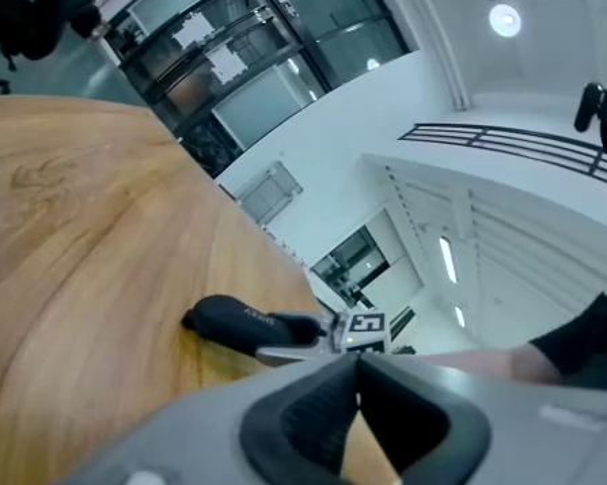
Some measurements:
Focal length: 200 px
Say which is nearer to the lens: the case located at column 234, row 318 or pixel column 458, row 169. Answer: case located at column 234, row 318
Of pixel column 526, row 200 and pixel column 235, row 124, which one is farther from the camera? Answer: pixel column 235, row 124
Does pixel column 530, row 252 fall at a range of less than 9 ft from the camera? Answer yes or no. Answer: Yes.
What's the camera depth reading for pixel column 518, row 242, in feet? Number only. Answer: 4.7
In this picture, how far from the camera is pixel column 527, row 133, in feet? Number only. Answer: 4.3
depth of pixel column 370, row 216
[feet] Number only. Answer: 12.2
